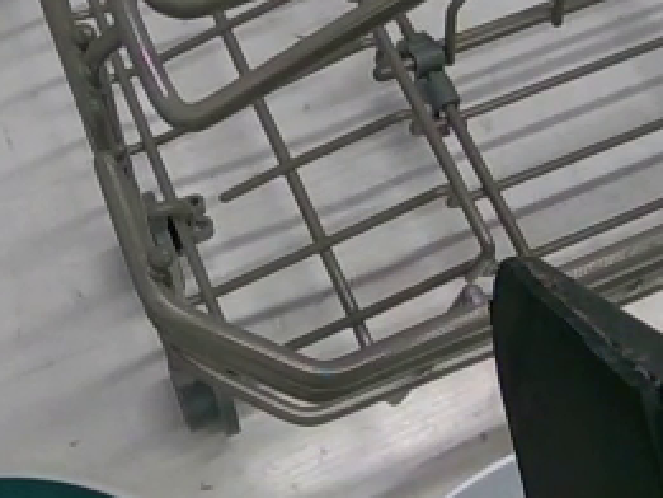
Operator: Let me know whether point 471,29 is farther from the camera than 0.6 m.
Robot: no
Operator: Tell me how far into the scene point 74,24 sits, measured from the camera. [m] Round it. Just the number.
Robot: 0.21
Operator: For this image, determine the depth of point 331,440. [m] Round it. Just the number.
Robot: 0.34
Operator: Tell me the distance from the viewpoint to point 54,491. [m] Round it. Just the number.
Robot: 0.31
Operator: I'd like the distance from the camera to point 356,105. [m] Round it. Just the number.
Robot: 0.38
